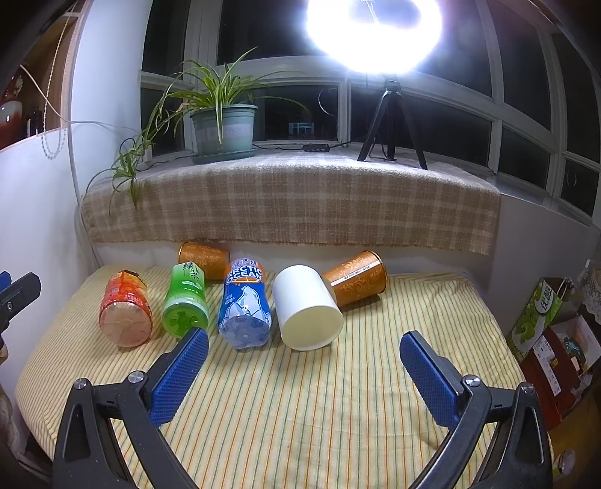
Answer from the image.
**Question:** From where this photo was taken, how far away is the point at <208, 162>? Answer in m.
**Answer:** ~0.396 meters.

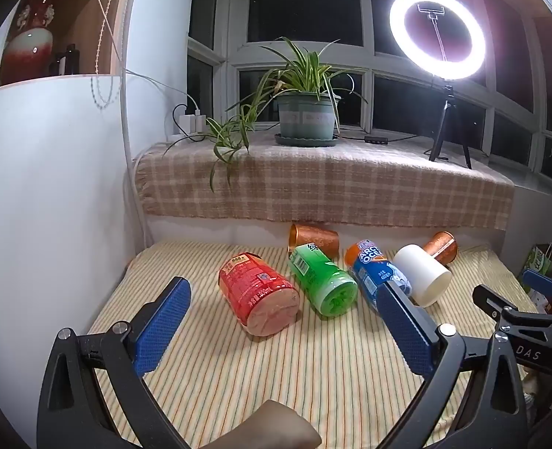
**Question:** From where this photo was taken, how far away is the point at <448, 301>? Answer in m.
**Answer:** ~0.297 meters.

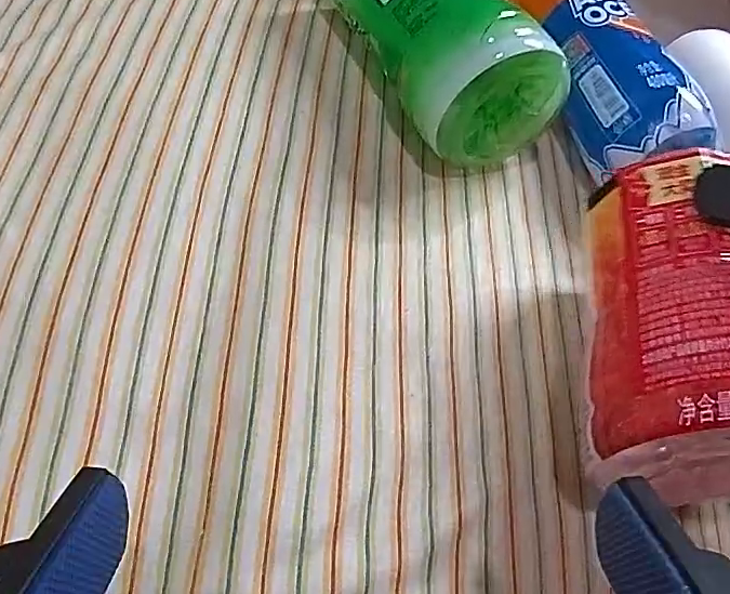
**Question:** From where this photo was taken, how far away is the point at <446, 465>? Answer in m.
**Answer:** ~0.199 meters.

